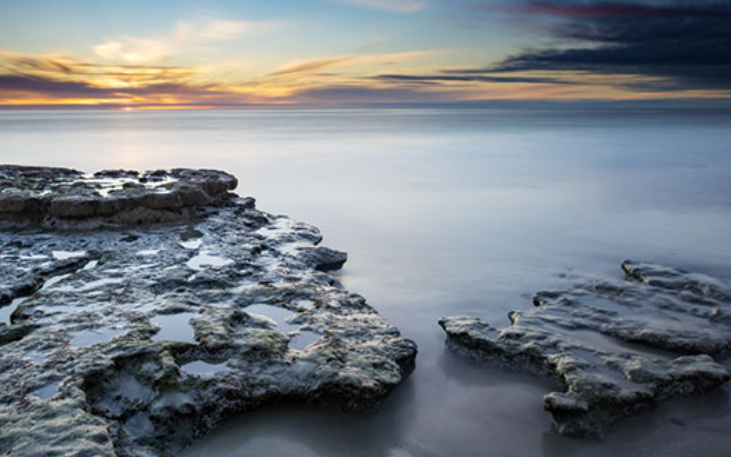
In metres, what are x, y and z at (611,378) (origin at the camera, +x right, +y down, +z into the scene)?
(1.86, 1.14, 4.33)

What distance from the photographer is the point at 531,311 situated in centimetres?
580

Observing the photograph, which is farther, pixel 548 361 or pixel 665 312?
pixel 665 312

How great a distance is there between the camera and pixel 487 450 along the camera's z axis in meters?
3.63

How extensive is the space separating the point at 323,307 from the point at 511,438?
93.7 inches

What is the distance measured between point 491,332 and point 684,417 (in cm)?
157

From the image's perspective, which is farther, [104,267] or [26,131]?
[26,131]

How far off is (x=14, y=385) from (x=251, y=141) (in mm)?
33770

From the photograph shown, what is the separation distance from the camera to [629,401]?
4070 millimetres

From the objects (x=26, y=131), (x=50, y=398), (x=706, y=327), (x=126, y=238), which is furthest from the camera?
(x=26, y=131)

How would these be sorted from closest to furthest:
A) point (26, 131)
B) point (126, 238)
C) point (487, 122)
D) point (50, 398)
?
point (50, 398), point (126, 238), point (26, 131), point (487, 122)

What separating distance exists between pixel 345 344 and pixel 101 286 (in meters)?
3.05

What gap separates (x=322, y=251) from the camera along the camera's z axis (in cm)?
768

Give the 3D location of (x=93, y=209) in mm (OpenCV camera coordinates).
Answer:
(-4592, -317, 8099)

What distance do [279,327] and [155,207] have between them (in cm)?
486

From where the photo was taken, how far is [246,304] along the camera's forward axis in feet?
18.1

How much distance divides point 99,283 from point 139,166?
16083mm

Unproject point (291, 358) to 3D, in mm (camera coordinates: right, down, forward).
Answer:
(-630, 1073, 4290)

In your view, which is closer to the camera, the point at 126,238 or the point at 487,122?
the point at 126,238

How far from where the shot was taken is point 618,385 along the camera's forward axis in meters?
4.23

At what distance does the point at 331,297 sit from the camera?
5851mm

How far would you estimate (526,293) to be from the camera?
6626mm

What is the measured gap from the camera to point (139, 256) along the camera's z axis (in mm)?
6792
